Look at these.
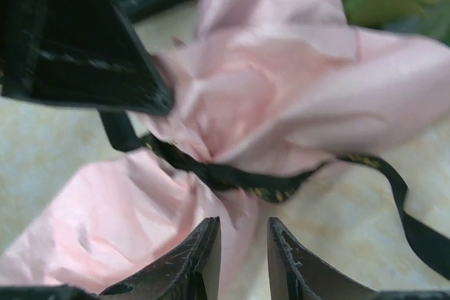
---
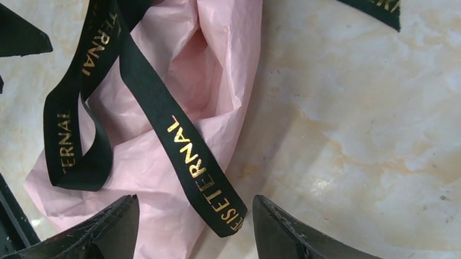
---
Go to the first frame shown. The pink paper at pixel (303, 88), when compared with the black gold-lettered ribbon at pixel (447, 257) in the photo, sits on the left.
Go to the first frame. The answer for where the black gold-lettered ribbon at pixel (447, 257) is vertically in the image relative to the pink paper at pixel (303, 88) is down.
